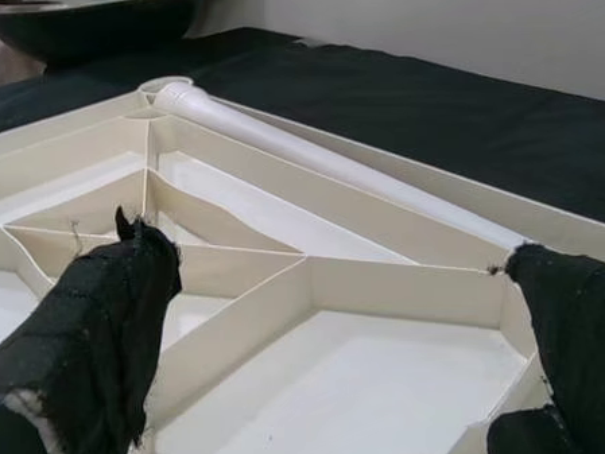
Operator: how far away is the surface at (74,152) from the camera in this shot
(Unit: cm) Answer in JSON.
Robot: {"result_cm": 47.1}
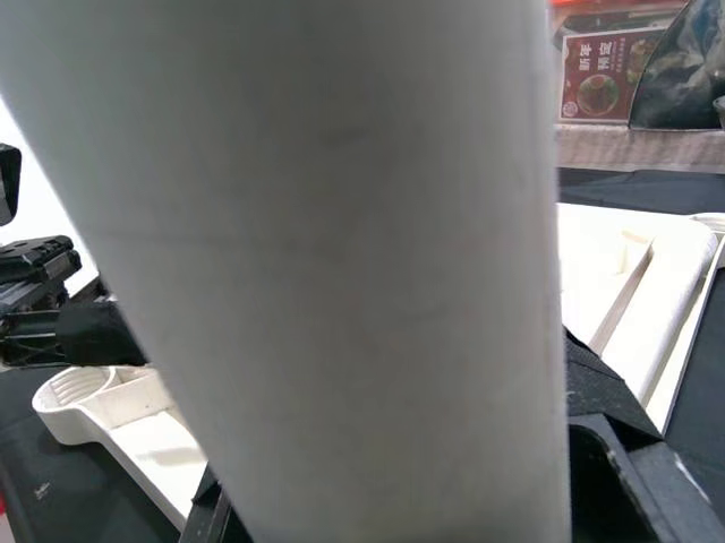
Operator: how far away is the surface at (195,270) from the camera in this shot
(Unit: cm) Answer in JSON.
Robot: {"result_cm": 4.9}
